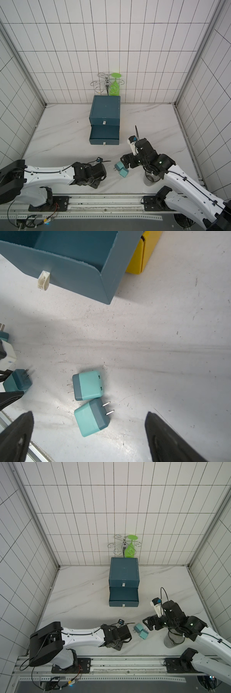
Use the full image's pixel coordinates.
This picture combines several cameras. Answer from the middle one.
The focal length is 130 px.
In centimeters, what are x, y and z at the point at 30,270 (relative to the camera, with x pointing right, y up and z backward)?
(-13.2, 11.0, -17.9)

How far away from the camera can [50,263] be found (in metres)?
0.14

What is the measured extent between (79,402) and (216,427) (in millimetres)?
198

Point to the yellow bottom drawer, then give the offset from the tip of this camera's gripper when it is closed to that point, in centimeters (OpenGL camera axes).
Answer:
(140, 256), offset (5.8, 18.6, -12.9)

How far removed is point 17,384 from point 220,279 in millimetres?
395

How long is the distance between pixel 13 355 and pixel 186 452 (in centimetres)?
21.2

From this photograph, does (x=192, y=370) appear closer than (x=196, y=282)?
Yes

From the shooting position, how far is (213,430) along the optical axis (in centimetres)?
20.4

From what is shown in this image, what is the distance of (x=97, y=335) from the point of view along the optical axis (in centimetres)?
24.9

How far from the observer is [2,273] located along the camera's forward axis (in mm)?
321

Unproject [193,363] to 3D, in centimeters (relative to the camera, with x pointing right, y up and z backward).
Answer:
(11.3, -2.4, -22.3)

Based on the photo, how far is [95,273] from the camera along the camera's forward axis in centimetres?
11.9

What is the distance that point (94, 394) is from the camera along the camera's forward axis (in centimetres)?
20.3

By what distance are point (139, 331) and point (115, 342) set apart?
44 mm

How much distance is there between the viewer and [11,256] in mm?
157

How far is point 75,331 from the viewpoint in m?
0.26

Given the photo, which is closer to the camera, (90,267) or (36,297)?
(90,267)

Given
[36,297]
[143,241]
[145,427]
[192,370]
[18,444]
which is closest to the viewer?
[18,444]
